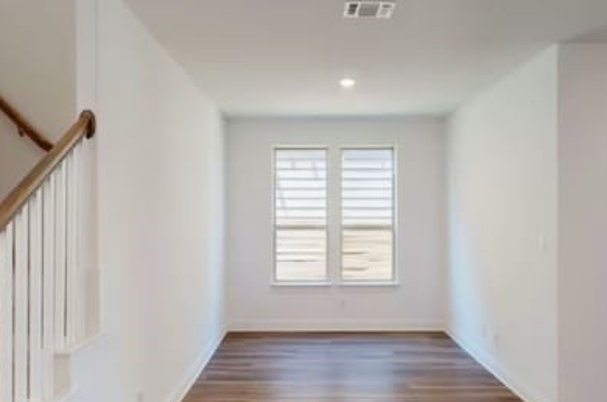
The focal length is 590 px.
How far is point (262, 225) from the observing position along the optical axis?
732 cm

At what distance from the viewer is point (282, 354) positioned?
237 inches

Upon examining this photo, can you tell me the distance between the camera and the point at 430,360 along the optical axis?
5756mm

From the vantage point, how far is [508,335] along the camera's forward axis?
4946 mm

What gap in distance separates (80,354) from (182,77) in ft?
9.02

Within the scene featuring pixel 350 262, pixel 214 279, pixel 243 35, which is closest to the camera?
pixel 243 35

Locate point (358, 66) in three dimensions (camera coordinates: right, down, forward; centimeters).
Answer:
(43, -103, 467)

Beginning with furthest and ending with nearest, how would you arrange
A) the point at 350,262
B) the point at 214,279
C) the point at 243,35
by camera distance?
the point at 350,262
the point at 214,279
the point at 243,35

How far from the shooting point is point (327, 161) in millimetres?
7398

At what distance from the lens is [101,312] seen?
2818 millimetres

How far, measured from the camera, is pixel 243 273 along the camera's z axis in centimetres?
729

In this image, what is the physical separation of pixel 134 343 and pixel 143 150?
1127 millimetres

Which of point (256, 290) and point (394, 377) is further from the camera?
point (256, 290)

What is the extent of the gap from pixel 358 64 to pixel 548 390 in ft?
8.99

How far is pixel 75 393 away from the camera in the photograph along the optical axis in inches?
97.3

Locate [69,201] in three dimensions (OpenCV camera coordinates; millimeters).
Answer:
(-1035, 6, 2635)

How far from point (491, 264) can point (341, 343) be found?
1984 mm

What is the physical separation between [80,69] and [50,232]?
0.85 m

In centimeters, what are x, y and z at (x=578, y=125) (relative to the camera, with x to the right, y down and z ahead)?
(182, -50, 398)

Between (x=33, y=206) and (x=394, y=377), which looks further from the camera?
(x=394, y=377)

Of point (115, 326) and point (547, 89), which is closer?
point (115, 326)

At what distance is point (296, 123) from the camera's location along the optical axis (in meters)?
7.38

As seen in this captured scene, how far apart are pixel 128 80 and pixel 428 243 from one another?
487cm
